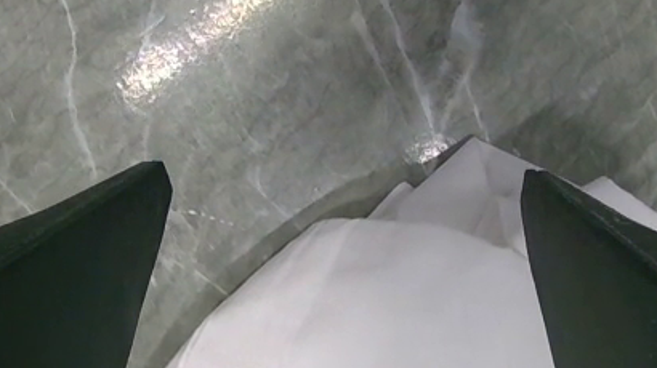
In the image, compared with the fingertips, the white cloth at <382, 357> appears lower.
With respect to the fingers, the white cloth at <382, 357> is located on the right.
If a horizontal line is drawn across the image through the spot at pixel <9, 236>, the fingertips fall above it.
